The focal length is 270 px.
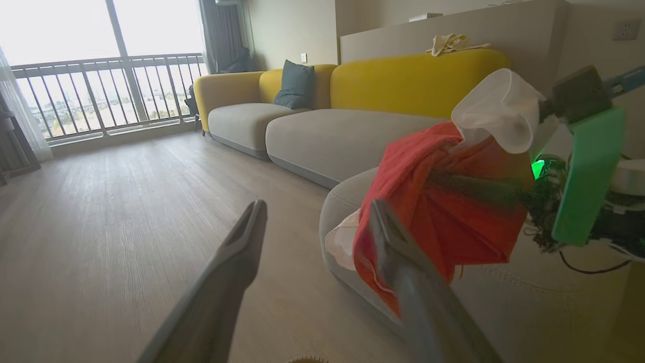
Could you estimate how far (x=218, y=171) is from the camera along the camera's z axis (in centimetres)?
174.0

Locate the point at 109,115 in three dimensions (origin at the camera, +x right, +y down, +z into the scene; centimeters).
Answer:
(-217.7, -67.7, 264.5)

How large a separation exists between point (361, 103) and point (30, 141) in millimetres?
2717

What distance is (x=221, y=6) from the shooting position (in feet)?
8.77

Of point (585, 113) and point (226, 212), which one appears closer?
point (585, 113)

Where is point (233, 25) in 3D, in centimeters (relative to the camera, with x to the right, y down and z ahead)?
(-96.4, -168.6, 280.1)

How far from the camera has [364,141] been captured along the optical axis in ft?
3.54

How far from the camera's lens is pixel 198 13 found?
2644 mm

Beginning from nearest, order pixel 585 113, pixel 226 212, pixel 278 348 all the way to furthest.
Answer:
pixel 585 113, pixel 278 348, pixel 226 212

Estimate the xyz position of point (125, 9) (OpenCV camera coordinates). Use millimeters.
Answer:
(-1891, -1653, 2430)

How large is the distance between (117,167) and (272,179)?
4.246ft

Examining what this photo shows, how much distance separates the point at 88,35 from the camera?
2360mm

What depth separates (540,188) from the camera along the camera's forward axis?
201mm

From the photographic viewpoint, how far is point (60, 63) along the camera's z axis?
229.3 cm

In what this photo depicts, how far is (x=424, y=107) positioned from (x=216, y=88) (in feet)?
6.15

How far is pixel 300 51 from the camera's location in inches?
87.21

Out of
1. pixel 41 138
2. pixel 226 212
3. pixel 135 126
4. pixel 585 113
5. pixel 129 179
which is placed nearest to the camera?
pixel 585 113

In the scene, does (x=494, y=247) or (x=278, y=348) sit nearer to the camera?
(x=494, y=247)

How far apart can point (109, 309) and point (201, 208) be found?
58.3cm

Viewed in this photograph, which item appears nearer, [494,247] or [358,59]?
[494,247]

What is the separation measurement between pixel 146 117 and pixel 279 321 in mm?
2987

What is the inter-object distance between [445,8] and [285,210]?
4.663 feet

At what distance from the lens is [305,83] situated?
1.77 m
